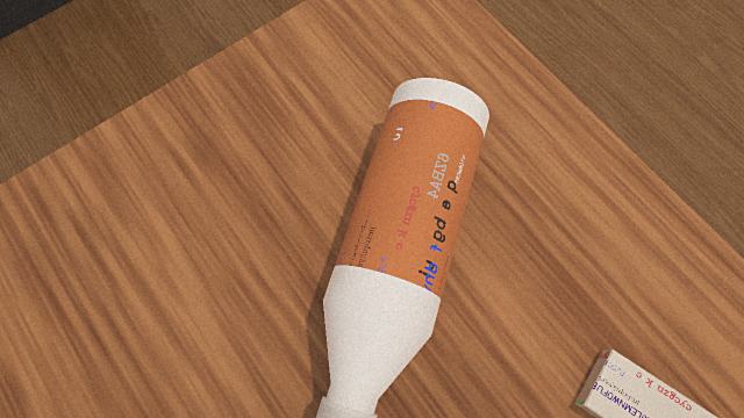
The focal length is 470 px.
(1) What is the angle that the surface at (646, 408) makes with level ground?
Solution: 0°
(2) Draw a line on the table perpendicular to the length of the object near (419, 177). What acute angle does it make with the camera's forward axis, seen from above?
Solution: 73°
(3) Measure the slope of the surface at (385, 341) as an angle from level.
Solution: 31°
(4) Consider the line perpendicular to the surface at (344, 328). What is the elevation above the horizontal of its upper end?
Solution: 51°
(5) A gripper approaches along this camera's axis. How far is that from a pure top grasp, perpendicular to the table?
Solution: 18°
